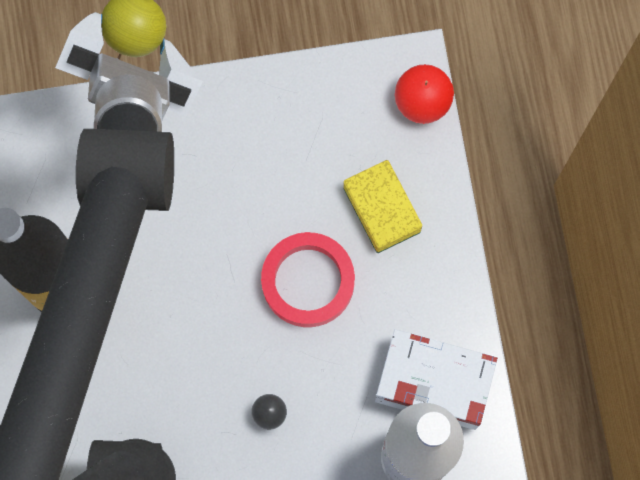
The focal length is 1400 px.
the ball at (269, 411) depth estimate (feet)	5.1
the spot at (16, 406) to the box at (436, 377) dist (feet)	2.2
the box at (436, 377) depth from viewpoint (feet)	5.0
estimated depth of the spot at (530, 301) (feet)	8.2
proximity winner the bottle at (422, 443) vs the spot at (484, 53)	bottle at (422, 443)
